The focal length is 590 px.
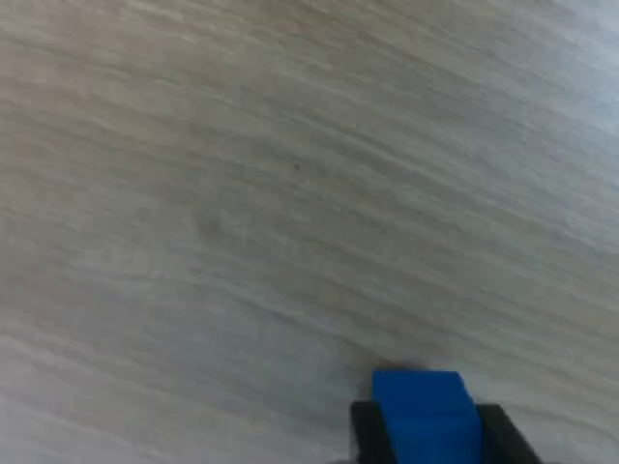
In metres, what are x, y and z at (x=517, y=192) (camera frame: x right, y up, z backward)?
(0.059, 0.012, -0.167)

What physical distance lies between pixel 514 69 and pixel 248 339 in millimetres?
107

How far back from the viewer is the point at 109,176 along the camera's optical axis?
0.163 m

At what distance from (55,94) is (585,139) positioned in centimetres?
14.2

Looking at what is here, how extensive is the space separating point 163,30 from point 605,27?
114 millimetres

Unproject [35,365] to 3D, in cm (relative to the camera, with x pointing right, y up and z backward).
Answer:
(-8.2, -4.0, -17.9)

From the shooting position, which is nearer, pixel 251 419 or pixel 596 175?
pixel 596 175

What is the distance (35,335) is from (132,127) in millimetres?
70

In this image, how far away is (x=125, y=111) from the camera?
6.22 inches

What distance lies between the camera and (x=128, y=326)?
6.93 inches

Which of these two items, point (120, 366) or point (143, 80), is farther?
point (120, 366)

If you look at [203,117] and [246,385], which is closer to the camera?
[203,117]

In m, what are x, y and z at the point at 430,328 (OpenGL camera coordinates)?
(0.037, -0.028, -0.178)

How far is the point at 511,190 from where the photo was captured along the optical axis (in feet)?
0.547

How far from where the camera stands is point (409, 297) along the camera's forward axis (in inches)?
6.90

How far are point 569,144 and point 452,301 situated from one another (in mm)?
54

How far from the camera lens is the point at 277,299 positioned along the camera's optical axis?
17.4 cm

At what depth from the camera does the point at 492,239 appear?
171 mm

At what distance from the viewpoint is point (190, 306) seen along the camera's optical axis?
6.87 inches

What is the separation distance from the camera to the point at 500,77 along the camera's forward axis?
158mm

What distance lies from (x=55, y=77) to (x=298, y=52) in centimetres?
6.3
